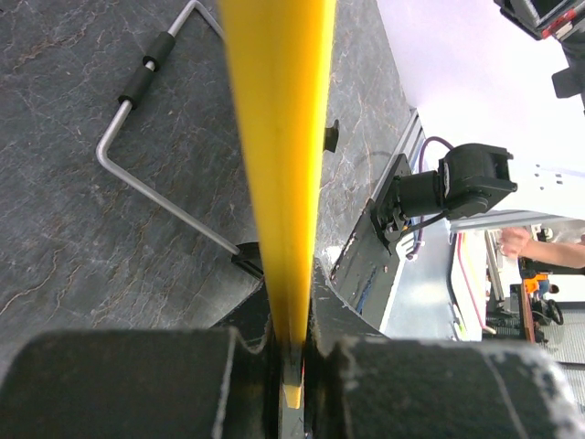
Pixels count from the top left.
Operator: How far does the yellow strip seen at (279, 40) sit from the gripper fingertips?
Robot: 118 mm
